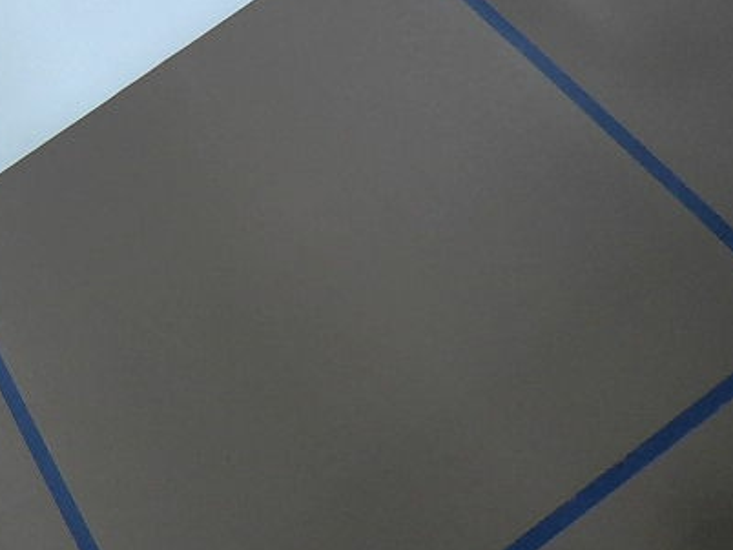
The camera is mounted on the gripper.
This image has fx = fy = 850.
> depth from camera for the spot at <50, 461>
500 mm
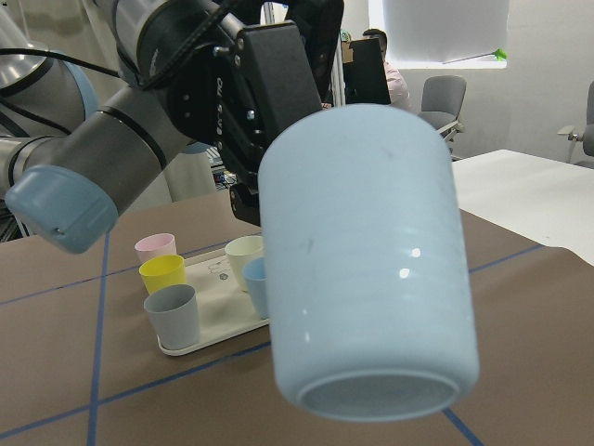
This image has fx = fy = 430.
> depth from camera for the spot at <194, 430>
519 mm
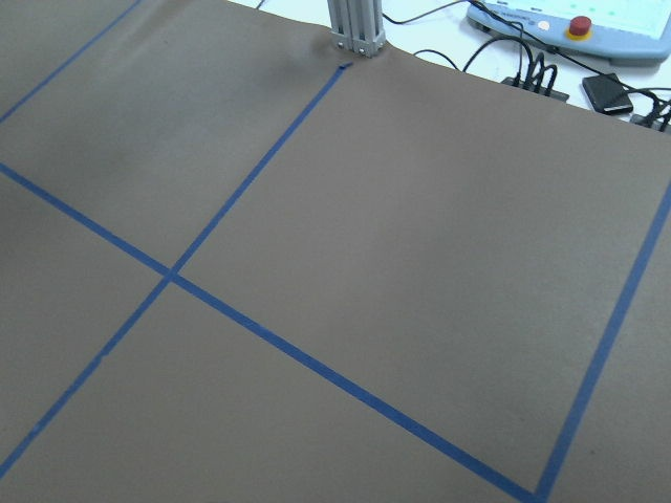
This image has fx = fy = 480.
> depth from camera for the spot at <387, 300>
462 mm
